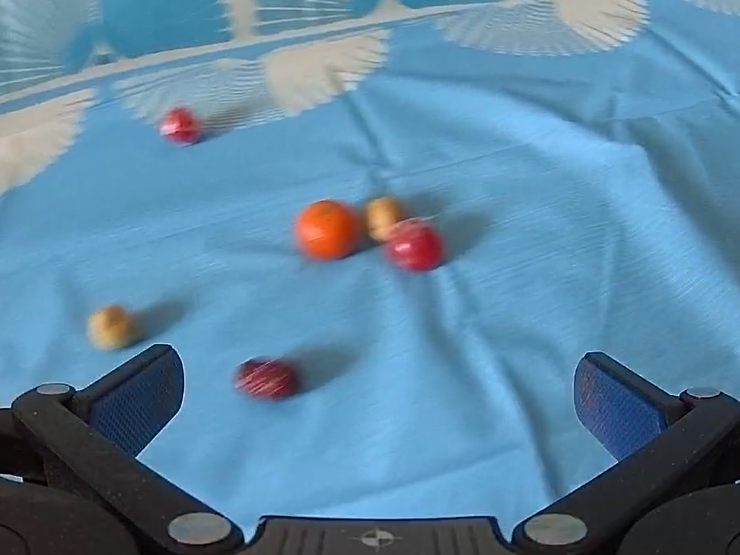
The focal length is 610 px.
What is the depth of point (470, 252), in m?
0.355
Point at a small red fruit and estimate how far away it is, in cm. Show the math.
Location: (414, 244)
Edges: (384, 245), (443, 245)
Span in the image = 443 − 384 = 59 px
True span ≈ 3.4 cm
Depth = focal length × true span ÷ span in the image = 610 × 3.4 ÷ 59 = 35.2 cm
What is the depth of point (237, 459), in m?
0.262
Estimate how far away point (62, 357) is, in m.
0.315
